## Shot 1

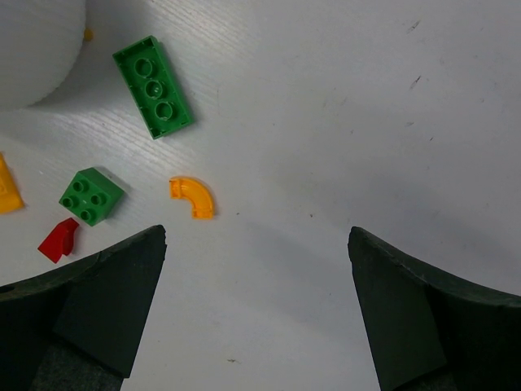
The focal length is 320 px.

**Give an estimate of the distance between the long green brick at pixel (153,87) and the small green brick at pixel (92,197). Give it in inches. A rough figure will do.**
4

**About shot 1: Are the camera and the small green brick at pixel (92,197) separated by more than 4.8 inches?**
yes

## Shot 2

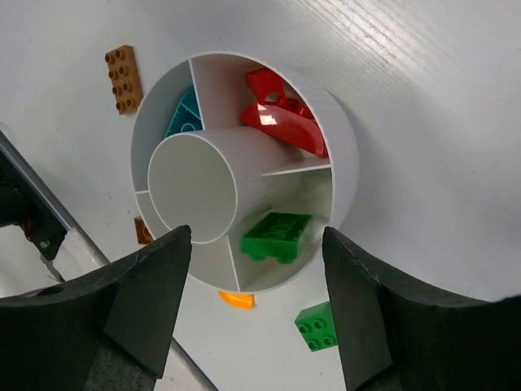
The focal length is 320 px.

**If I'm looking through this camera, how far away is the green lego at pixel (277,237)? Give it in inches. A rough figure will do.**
7

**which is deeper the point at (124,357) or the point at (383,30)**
point at (383,30)

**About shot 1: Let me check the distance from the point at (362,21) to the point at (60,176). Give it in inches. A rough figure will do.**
10

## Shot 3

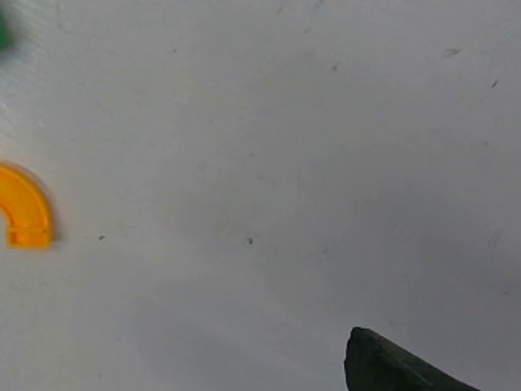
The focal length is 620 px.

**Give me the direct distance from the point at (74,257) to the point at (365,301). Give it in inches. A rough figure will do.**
5

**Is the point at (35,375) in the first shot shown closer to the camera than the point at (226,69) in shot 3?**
yes

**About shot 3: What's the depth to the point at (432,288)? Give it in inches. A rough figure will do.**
10

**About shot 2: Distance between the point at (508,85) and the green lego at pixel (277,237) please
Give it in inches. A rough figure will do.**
7

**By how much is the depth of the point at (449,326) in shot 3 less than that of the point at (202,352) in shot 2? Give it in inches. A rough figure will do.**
5

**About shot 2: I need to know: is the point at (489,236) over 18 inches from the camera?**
no

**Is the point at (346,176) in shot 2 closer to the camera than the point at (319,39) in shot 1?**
yes

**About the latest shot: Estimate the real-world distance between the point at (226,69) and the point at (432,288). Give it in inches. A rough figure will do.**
5

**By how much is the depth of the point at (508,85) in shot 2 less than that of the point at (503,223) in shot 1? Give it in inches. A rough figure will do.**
2

